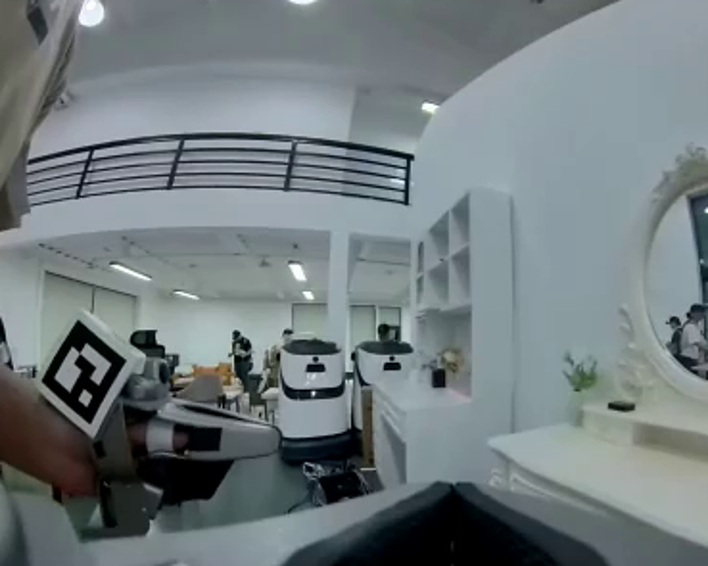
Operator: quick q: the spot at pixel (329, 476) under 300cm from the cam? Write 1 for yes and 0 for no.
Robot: 1
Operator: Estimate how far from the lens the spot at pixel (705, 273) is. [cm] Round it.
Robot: 42cm
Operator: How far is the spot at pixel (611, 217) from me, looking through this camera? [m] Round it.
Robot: 0.78m
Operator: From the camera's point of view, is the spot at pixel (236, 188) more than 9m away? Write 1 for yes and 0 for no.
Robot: 0
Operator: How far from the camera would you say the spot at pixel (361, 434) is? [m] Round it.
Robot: 2.41m
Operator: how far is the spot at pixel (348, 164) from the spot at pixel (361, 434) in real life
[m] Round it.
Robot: 3.35m
